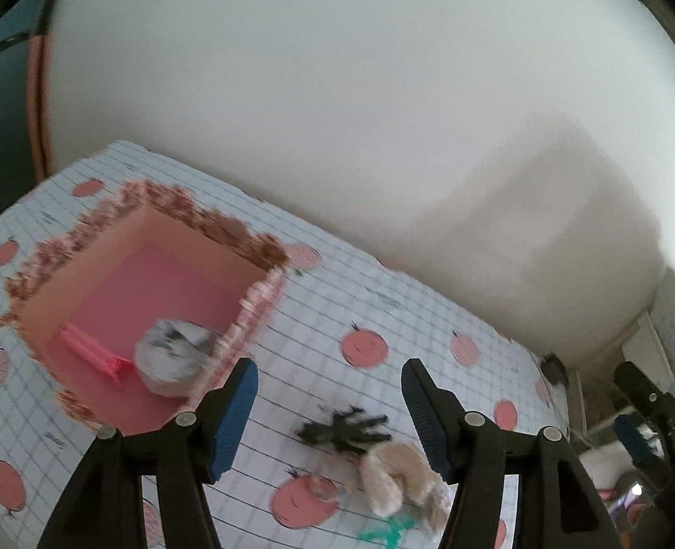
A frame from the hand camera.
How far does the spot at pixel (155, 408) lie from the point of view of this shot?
227 mm
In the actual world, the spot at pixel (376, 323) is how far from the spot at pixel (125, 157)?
628 mm
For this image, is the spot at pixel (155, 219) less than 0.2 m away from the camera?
No
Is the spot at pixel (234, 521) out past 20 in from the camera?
No
